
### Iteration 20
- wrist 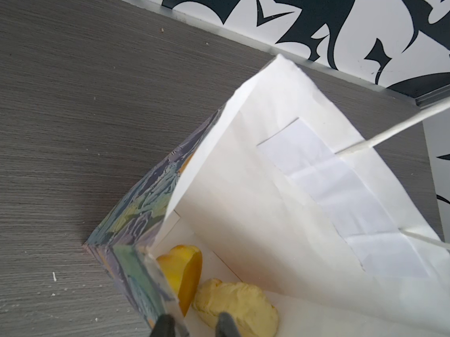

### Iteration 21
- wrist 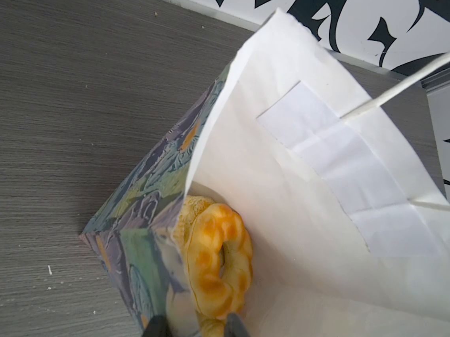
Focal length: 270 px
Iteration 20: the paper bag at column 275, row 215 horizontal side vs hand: right
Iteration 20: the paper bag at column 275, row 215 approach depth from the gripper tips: 11.6 cm
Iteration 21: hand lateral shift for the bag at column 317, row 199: right 8.7 cm
